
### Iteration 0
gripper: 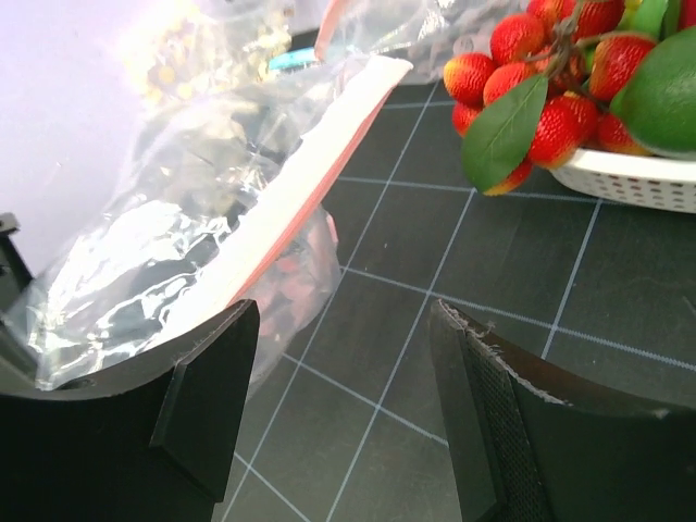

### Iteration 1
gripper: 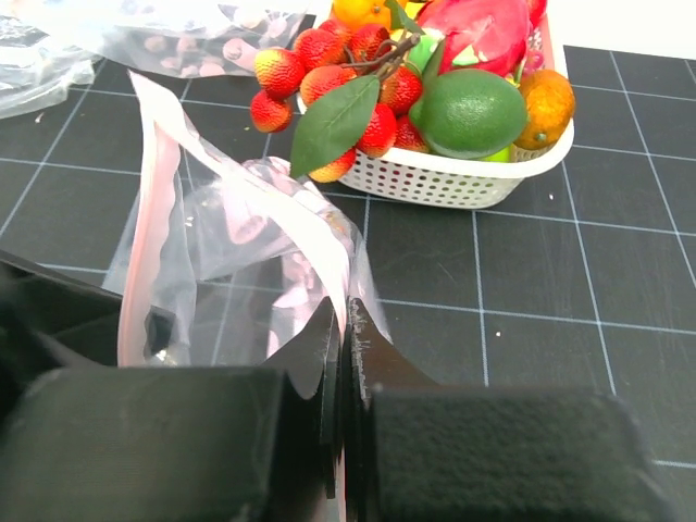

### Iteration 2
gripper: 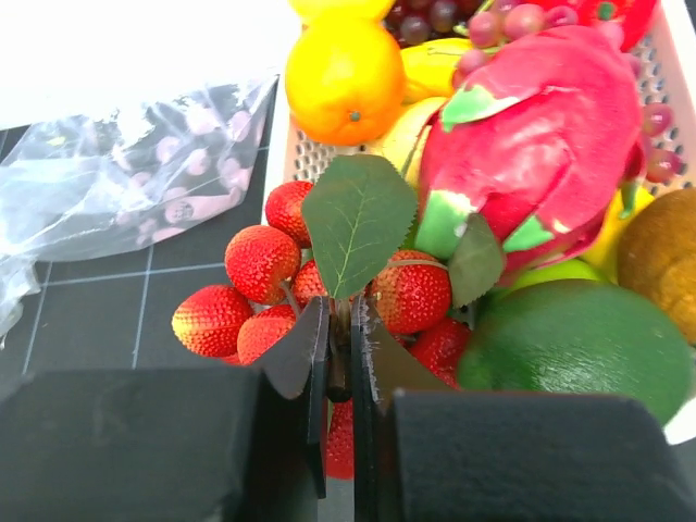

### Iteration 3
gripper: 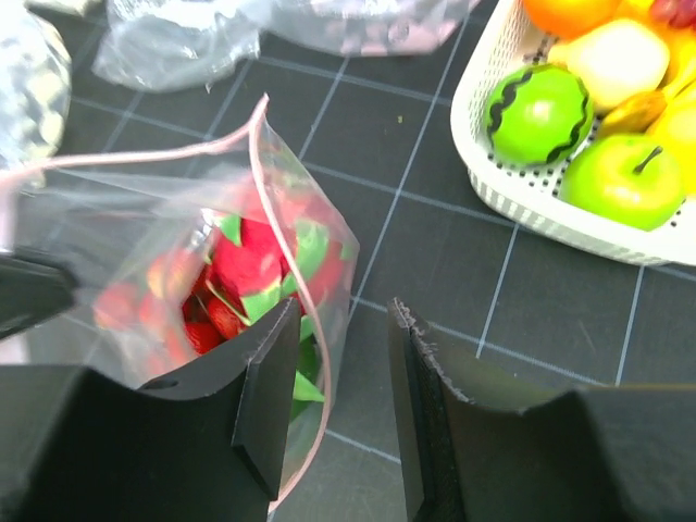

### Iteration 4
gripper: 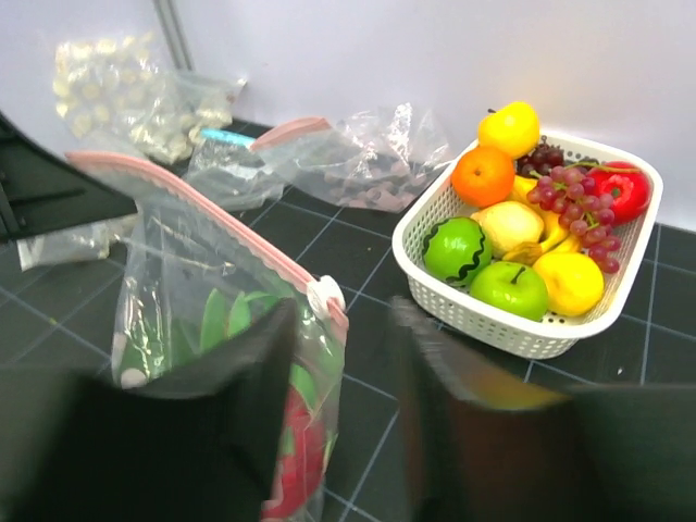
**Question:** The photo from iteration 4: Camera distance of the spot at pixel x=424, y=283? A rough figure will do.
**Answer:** Approximately 0.43m.

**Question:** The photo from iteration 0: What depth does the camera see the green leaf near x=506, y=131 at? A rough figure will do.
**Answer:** Close to 0.25m.

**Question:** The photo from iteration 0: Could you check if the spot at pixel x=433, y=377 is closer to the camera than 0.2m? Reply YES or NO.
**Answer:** NO.

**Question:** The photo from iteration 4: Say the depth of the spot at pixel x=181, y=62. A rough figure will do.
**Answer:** It's 0.87m away.

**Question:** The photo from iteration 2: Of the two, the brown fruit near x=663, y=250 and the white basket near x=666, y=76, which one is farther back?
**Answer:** The white basket, I'd say.

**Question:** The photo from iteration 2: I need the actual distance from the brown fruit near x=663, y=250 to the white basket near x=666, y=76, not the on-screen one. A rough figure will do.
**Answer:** Somewhere around 0.12m.

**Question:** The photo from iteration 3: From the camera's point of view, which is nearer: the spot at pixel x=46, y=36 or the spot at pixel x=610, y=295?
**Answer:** The spot at pixel x=610, y=295 sits closer.

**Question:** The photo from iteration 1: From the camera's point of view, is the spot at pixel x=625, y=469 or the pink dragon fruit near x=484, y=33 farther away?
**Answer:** The pink dragon fruit near x=484, y=33 is more distant.

